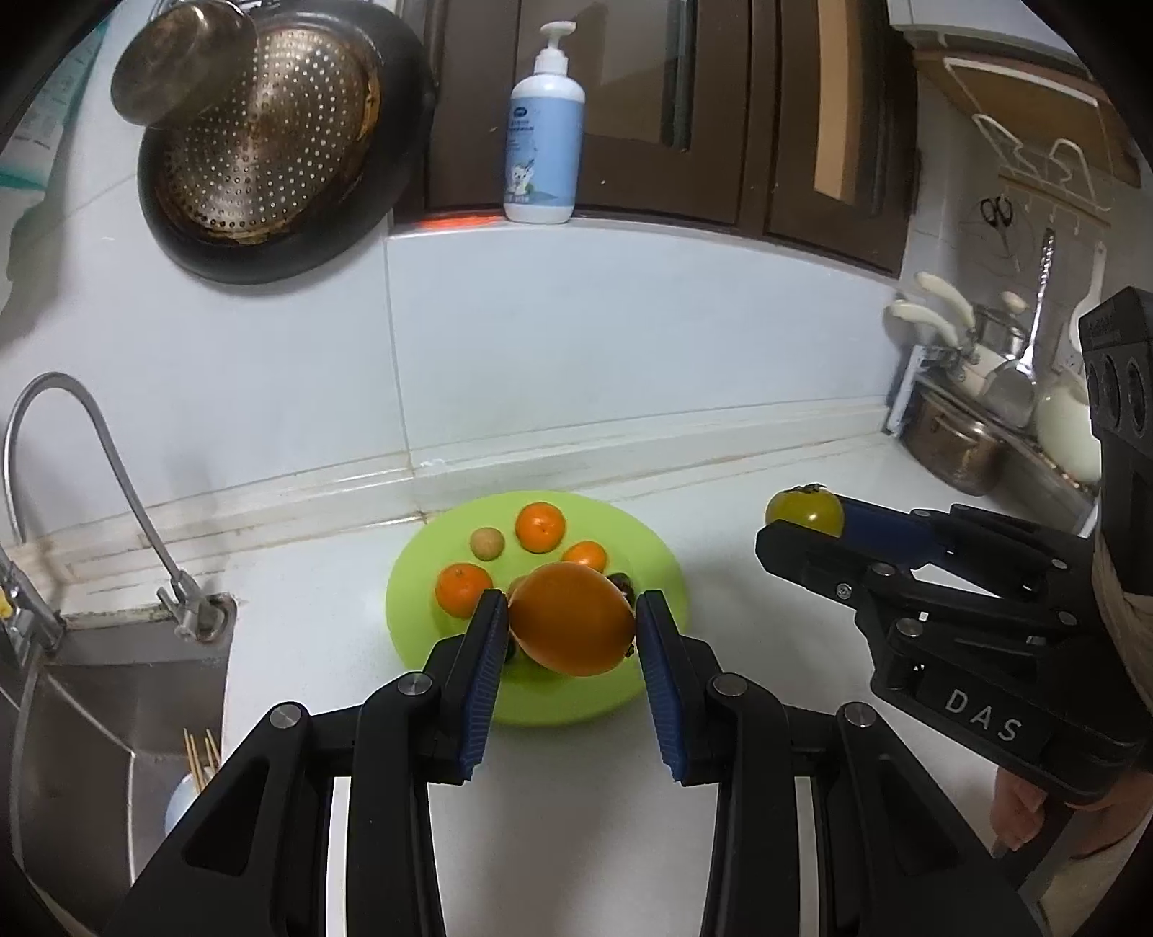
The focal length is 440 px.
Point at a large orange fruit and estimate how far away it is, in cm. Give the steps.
Location: (573, 620)
Opposite edges: (525, 578), (618, 663)
Apparent size = √((618 - 525)² + (663 - 578)²) = 126 px
True size ≈ 3.5 cm
Depth = focal length · true size / apparent size = 440 · 3.5 / 126 = 12.2 cm
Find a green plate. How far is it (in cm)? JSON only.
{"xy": [419, 577], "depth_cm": 31.7}
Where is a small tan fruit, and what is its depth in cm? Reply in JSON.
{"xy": [487, 543], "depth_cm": 34.2}
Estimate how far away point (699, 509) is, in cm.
42.8
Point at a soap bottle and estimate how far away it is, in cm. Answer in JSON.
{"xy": [545, 138], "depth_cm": 26.1}
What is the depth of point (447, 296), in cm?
30.8
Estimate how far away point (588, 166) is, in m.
0.338
